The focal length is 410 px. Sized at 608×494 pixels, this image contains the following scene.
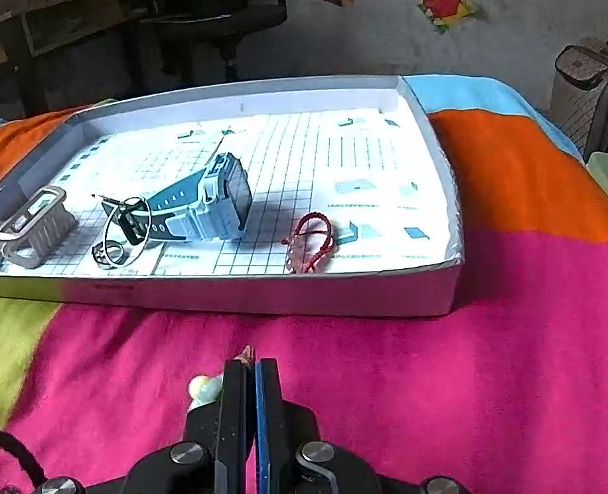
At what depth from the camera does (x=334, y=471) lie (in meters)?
0.072

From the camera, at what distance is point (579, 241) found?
219mm

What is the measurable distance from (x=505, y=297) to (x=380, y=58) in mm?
1935

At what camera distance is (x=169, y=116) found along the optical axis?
0.386 metres

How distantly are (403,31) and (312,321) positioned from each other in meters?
1.956

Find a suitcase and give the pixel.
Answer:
[603, 85]

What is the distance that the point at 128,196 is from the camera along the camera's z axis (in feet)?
0.947

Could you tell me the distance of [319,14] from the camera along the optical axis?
5.741 feet

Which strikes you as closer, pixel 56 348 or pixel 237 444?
pixel 237 444

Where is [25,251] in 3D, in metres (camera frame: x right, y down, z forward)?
(-0.195, 0.001, 0.240)

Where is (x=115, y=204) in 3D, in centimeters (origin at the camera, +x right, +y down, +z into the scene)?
(-12.5, -2.9, 25.0)

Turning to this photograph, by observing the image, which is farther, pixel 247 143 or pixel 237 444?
pixel 247 143

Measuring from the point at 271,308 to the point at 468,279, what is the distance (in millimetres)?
103

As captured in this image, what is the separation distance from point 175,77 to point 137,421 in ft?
6.910

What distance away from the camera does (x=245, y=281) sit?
17.6 cm

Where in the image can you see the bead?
(206,392)

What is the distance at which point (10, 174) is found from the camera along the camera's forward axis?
304mm

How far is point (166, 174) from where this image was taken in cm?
30.9

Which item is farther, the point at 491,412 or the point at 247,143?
the point at 247,143

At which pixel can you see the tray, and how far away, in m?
(240, 294), 0.185 m
